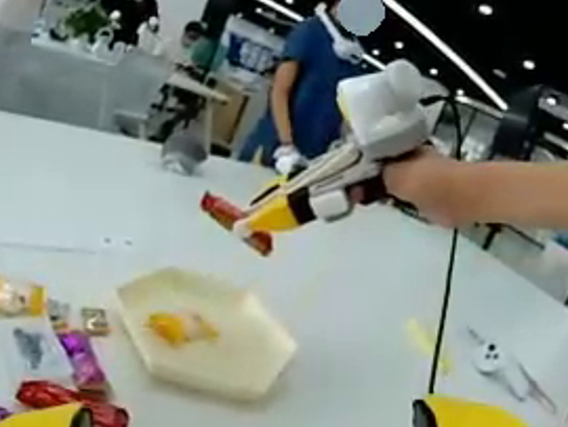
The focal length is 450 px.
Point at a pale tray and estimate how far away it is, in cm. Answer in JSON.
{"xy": [240, 364], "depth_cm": 47.2}
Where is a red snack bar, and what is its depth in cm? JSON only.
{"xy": [34, 392], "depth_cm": 31.2}
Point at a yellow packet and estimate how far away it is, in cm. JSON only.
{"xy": [3, 297], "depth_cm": 39.1}
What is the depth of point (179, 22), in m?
5.028
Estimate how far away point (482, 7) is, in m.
4.073
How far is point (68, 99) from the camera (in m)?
1.269
